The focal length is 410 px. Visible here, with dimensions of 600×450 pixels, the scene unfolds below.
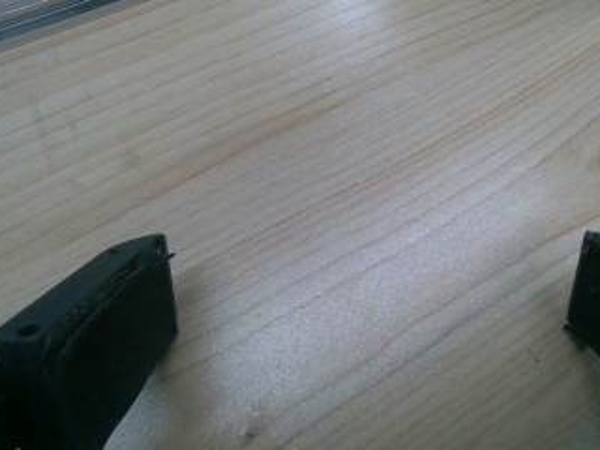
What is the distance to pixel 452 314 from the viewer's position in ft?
0.312

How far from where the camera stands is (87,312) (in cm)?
6.4

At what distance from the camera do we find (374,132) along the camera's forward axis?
0.396ft

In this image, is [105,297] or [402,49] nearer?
[105,297]

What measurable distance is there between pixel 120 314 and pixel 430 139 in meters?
0.093

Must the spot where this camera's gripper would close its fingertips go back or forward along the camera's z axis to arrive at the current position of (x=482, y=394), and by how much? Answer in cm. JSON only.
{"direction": "back", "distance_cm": 2.6}

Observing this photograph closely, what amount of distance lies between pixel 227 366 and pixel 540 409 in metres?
0.070

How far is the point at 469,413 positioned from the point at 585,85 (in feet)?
0.354

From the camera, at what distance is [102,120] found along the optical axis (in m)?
0.130

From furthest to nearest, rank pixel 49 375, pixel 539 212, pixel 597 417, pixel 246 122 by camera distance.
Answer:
pixel 246 122 > pixel 539 212 > pixel 597 417 > pixel 49 375

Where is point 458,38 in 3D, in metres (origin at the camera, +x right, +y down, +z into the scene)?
(0.054, -0.064, 0.135)

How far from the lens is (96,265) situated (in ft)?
0.244

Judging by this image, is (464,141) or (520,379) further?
(464,141)

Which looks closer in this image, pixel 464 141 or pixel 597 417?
pixel 597 417

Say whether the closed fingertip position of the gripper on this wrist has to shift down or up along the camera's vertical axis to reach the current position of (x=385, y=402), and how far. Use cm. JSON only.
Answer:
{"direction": "down", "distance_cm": 3.1}

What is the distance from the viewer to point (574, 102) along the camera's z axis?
120 millimetres

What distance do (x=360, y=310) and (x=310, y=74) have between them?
7.9 centimetres

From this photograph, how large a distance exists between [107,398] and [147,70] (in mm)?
107

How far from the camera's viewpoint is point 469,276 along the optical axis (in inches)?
3.90

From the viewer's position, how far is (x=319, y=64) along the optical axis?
13.4 centimetres

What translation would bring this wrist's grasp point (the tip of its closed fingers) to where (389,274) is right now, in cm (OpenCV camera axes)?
(0.5, 0.5, -1.2)

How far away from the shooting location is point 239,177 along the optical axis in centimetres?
11.7

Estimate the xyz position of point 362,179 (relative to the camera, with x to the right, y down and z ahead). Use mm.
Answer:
(18, -13, 114)

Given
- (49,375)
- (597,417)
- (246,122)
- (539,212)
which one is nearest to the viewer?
(49,375)

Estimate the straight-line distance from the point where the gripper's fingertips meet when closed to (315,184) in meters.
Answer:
0.023

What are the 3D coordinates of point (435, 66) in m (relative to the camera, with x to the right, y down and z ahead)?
(0.045, -0.052, 0.130)
